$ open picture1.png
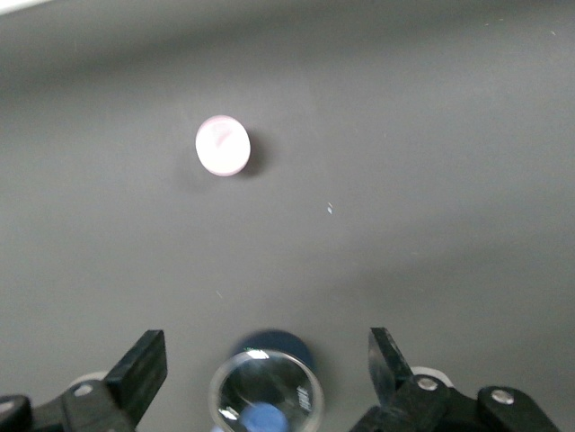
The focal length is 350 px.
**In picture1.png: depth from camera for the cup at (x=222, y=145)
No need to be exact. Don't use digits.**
Fifty-one centimetres.

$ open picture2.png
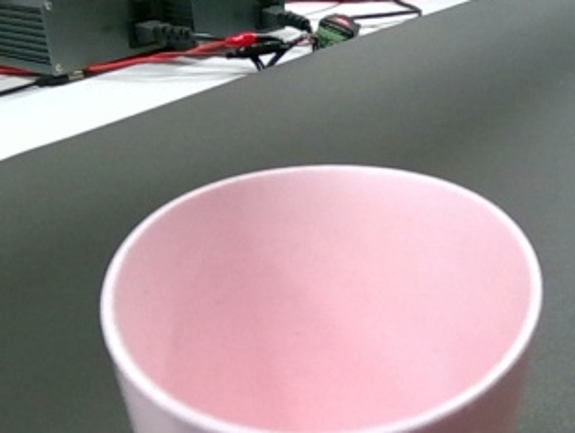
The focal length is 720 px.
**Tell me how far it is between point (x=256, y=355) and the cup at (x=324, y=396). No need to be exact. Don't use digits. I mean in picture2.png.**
Two centimetres.

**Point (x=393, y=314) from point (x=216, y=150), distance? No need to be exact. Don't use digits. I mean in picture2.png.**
Twenty-seven centimetres.

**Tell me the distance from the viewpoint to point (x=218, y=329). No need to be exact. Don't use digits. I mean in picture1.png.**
Sixty-one centimetres.

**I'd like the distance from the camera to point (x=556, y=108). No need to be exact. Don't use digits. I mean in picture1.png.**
Fifty-five centimetres.

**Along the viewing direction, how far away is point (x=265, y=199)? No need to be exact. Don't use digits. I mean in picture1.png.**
Fifty-eight centimetres.

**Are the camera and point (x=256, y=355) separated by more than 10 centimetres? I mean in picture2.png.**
Yes.

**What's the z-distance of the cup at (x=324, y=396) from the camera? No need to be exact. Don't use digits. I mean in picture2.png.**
Sixteen centimetres.

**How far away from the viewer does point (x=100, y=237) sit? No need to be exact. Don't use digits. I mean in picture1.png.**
Fifty-nine centimetres.

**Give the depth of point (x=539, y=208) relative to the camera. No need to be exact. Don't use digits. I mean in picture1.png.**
Fifty-seven centimetres.

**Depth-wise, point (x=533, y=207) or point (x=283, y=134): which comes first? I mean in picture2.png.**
Point (x=533, y=207).

